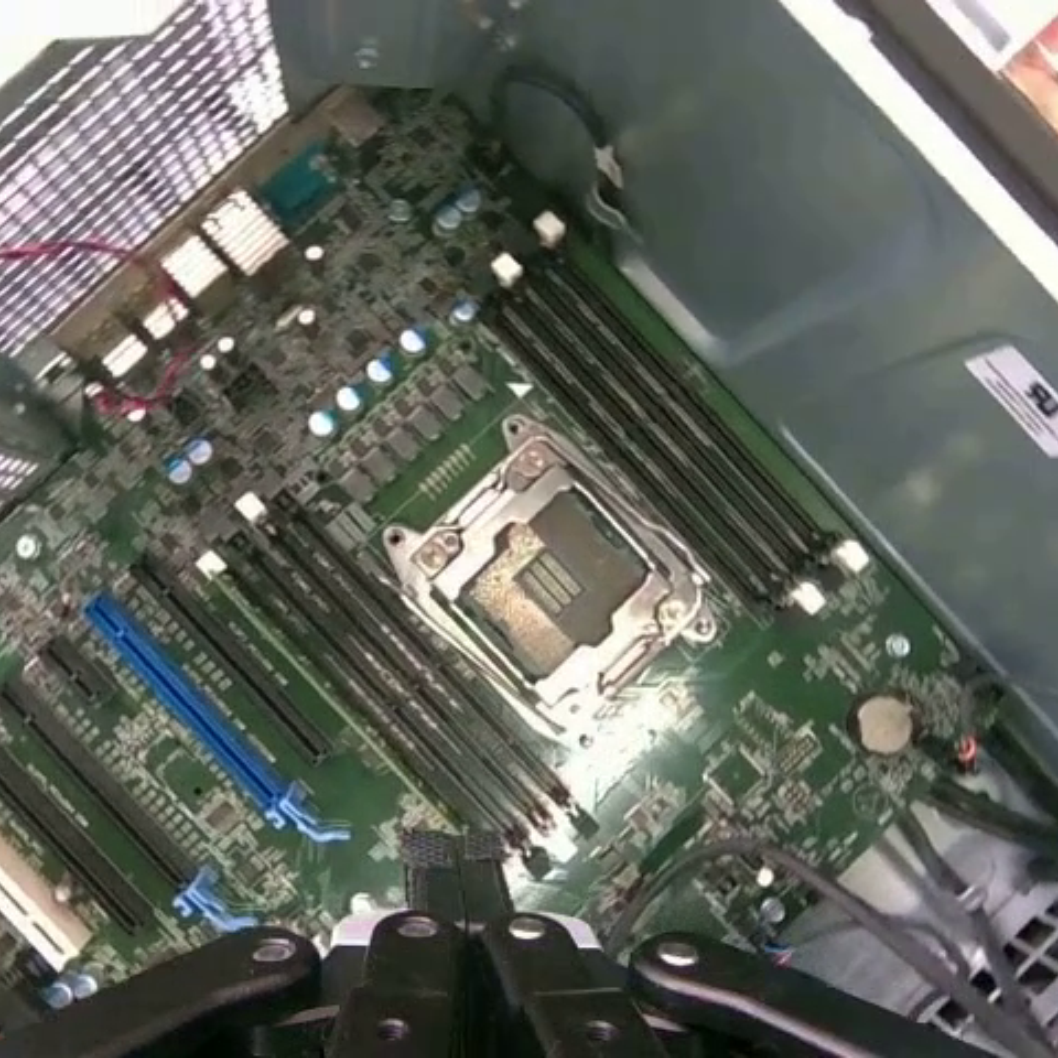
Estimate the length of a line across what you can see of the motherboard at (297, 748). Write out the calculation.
Physical size ≈ 31.4 cm
Opposite edges: (31, 990), (711, 375)
Size in pixels = √((711 − 31)² + (990 − 375)²) = 917 px
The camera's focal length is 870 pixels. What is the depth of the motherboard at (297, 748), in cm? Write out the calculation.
Distance = focal length × physical size ÷ size in pixels = 870 × 31.4 ÷ 917 = 29.8 cm
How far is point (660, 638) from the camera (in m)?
0.30
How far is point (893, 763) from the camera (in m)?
0.30
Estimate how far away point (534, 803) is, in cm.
29.6
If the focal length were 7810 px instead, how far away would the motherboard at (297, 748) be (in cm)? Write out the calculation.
Distance = focal length × physical size ÷ size in pixels = 7810 × 31.4 ÷ 917 = 267.4 cm
